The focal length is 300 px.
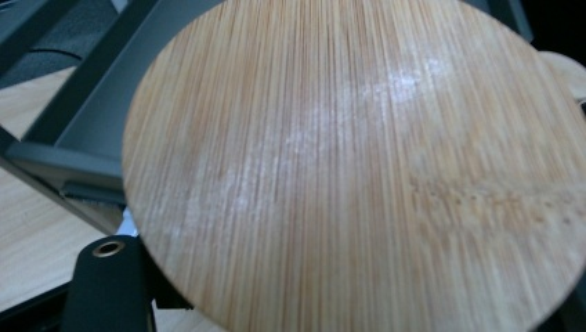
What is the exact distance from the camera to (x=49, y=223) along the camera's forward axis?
0.885 feet

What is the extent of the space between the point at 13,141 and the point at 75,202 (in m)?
0.05

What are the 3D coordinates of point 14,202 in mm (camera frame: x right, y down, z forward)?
(-259, 34, 277)

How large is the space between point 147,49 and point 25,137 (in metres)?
0.11

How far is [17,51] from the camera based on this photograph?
0.464 ft

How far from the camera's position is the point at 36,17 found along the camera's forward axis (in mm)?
147

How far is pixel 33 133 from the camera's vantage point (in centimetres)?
15.9

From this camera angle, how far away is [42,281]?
24.5cm

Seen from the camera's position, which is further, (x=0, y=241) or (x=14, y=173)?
(x=0, y=241)

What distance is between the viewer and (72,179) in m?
0.16

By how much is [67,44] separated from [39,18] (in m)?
1.61

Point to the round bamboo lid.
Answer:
(360, 166)

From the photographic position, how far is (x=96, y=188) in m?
0.16

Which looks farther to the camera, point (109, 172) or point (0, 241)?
point (0, 241)

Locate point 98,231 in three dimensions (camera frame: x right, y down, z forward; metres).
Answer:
(-0.176, 0.059, 0.269)

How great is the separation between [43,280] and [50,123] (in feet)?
0.52

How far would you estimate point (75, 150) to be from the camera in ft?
0.57
